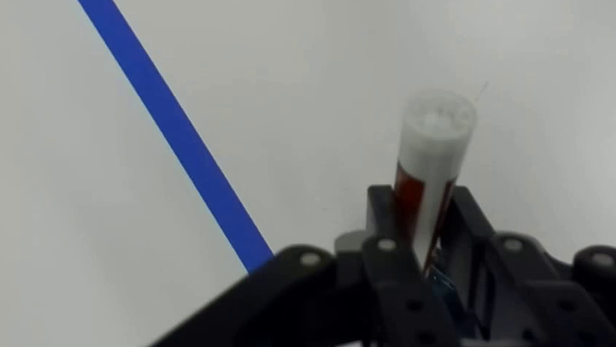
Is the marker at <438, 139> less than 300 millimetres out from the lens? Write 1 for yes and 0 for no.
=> 1
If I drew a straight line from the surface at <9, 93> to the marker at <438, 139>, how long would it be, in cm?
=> around 41 centimetres
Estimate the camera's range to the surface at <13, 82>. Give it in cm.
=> around 43 centimetres
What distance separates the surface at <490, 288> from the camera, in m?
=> around 0.12 metres
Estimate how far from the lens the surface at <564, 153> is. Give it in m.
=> around 0.34 metres
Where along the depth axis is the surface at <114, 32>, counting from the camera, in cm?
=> around 41 centimetres
